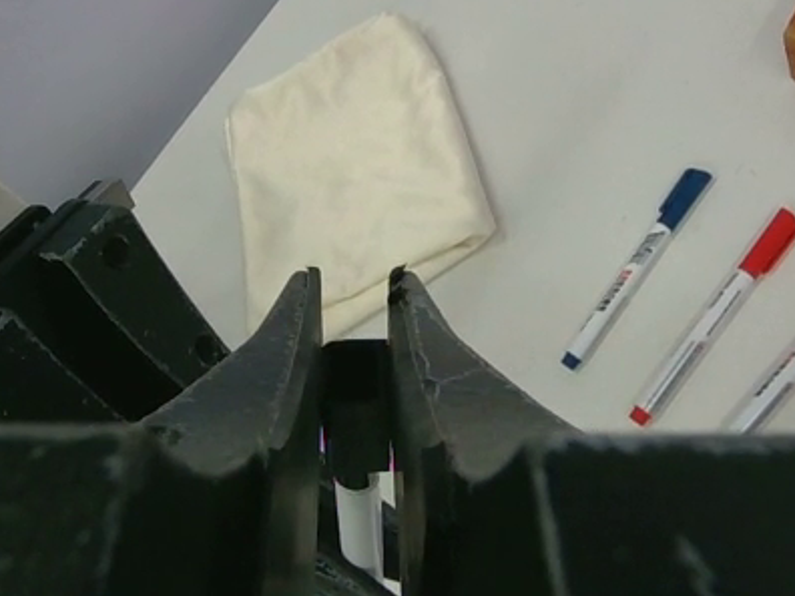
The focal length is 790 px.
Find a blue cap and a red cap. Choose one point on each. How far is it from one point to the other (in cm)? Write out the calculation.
Blue cap: pixel (695, 181), depth: about 45.4 cm
Red cap: pixel (779, 235), depth: about 41.4 cm
Gap across the image: about 4.1 cm
Depth gap = 45.4 - 41.4 = 4.0 cm
Distance = sqrt(gap across the image^2 + depth gap^2) = sqrt(4.1^2 + 4.0^2) = 5.7 cm
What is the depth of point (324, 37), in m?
0.70
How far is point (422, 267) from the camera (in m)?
0.52
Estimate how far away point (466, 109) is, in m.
0.58
